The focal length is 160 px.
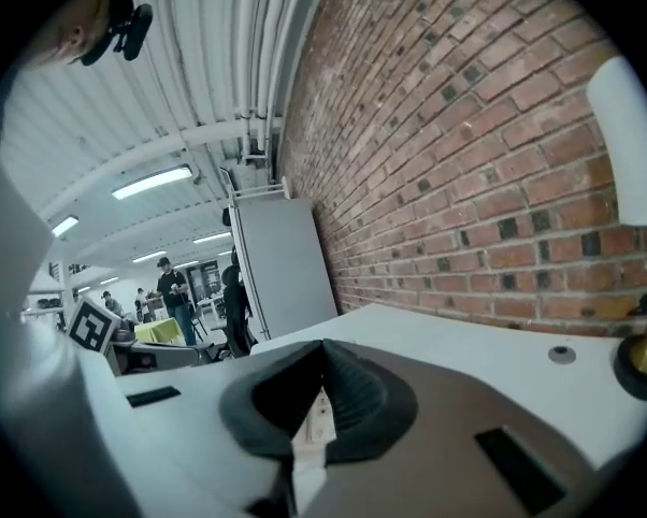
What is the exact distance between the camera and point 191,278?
308.4cm

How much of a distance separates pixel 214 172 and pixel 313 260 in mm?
2458

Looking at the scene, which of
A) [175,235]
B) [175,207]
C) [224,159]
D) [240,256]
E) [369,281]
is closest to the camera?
[369,281]

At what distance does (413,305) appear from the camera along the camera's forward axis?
54.3 centimetres

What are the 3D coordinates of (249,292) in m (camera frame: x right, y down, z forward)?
(-0.449, 0.206, 0.930)

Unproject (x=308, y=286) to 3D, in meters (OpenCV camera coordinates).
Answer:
(-0.095, 0.179, 1.049)

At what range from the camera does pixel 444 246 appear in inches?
15.51

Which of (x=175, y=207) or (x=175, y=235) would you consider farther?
(x=175, y=235)

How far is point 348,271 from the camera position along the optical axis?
0.957 meters

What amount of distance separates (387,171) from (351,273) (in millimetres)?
574

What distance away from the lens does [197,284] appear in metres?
3.117

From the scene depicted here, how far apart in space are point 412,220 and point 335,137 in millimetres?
598

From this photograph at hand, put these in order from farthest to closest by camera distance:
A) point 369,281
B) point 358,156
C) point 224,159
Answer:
point 224,159, point 369,281, point 358,156

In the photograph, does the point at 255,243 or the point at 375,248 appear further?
the point at 255,243

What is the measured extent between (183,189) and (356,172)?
10.512 ft

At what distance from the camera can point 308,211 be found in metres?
1.107

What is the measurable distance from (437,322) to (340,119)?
92.7 cm

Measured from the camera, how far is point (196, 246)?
10.511ft

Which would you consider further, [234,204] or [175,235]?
[175,235]

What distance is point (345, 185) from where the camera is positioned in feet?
2.535

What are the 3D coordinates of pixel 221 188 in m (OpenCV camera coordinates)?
(-1.909, -1.336, 2.644)

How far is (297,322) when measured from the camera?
39.14 inches

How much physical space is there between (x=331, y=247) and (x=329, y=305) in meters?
0.398
